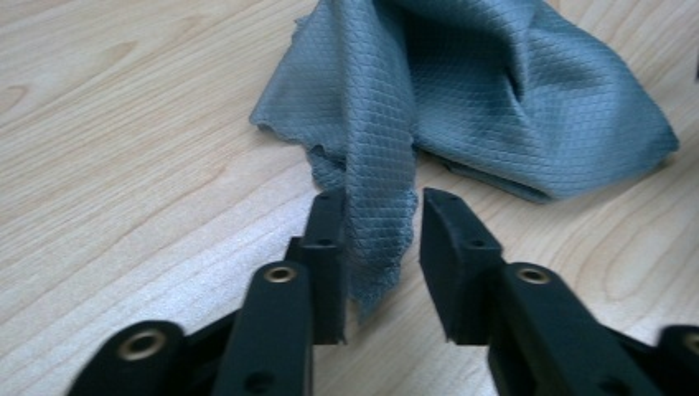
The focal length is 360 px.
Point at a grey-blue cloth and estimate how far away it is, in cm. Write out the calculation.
Pixel: (469, 80)
Endpoints: (313, 170), (586, 34)
Apparent size = √((586 − 313)² + (170 − 34)²) = 305 px
True size ≈ 11.2 cm
Distance = focal length × true size ÷ apparent size = 360 × 11.2 ÷ 305 = 13.2 cm
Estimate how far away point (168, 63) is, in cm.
17.3
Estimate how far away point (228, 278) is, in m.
0.124
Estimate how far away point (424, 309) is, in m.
0.121
